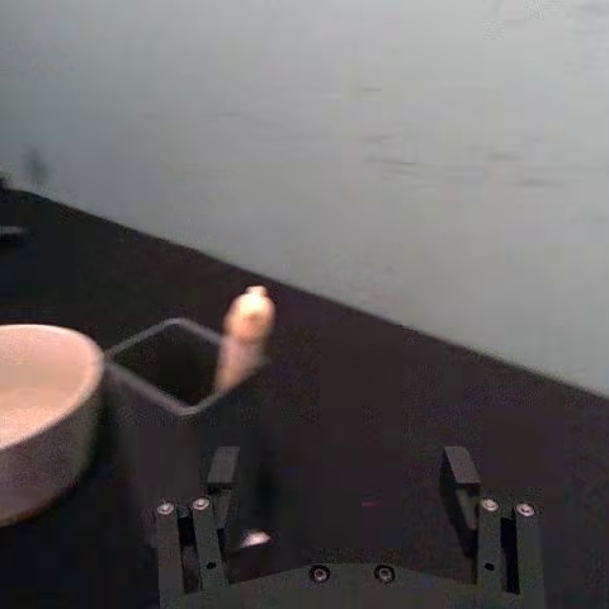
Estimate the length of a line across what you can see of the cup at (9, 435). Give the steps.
Actual span ≈ 13.2 cm
Edges: (9, 325), (9, 523)
Span in the image = 523 - 325 = 198 px
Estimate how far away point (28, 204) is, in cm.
79.6
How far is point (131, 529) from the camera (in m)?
0.290
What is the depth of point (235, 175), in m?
0.579
